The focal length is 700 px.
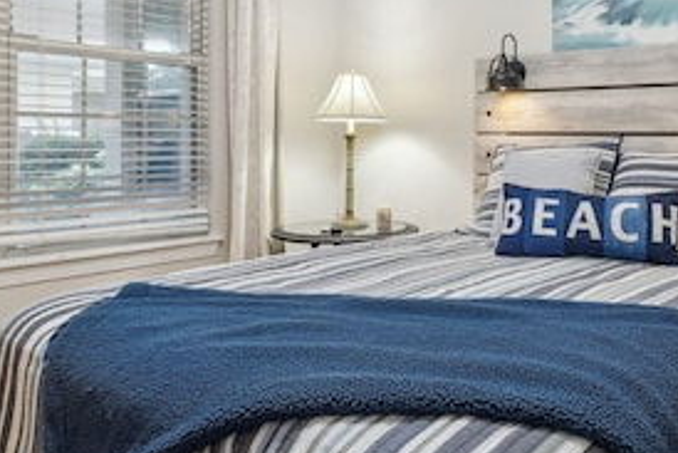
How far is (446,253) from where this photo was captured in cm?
236

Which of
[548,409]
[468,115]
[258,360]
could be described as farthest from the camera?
[468,115]

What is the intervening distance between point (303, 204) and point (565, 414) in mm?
3084

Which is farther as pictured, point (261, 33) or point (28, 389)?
point (261, 33)

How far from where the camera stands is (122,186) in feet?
11.1

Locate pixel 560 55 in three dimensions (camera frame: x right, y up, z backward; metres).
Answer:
(0.95, 0.73, -2.82)

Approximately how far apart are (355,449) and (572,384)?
0.33m

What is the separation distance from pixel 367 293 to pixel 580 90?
155 centimetres

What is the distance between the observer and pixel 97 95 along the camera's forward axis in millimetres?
3292

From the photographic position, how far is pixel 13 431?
5.33 ft

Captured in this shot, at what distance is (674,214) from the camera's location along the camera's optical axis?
2.06m

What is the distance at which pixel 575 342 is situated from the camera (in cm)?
123

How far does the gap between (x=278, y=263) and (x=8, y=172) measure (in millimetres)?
1435

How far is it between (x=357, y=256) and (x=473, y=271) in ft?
1.43

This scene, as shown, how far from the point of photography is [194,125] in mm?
3606

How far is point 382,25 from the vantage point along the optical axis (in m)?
3.76

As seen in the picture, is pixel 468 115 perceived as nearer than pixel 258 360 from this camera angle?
No

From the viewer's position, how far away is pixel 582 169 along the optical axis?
7.96 ft

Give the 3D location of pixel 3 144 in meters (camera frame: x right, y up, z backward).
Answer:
(-1.26, 0.34, -3.05)

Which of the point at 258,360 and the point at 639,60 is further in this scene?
the point at 639,60

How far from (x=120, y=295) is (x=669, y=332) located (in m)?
1.25

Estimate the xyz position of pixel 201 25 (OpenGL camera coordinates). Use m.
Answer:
(-0.64, 0.99, -3.55)

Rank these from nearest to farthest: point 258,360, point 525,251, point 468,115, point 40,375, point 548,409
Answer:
point 548,409 → point 258,360 → point 40,375 → point 525,251 → point 468,115
